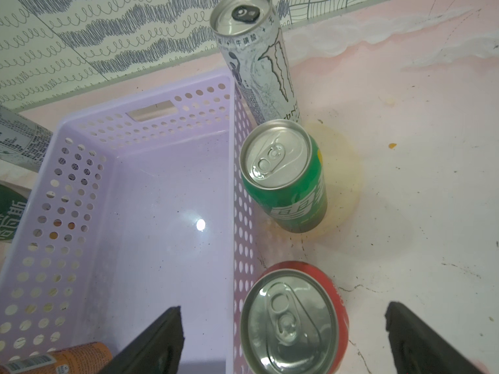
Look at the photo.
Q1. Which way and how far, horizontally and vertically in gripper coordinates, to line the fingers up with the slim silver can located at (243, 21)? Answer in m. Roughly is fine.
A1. To center the slim silver can located at (243, 21) on the tool axis, the gripper moves 0.03 m left and 0.12 m up.

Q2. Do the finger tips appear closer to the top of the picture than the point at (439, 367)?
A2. Yep.

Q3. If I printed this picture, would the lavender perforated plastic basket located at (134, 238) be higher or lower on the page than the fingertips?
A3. The lavender perforated plastic basket located at (134, 238) is higher in the picture.

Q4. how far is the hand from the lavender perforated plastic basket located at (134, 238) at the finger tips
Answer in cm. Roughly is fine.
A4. Close to 29 cm.

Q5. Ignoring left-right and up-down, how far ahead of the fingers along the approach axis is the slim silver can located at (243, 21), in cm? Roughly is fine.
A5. Estimated 15 cm.

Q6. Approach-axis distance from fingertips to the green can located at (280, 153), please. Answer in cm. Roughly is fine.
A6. Still 9 cm.

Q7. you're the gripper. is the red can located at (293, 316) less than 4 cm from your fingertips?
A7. Yep.

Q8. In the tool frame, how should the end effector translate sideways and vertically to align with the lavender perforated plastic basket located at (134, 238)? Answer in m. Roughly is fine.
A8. The gripper should go 0.20 m left and 0.10 m down.

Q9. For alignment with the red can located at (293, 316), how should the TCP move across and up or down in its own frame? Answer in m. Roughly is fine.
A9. In gripper coordinates, pointing the fingers straight at the red can located at (293, 316) calls for a shift of 0.01 m right and 0.02 m down.

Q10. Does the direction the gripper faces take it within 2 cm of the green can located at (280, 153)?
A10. Nope.

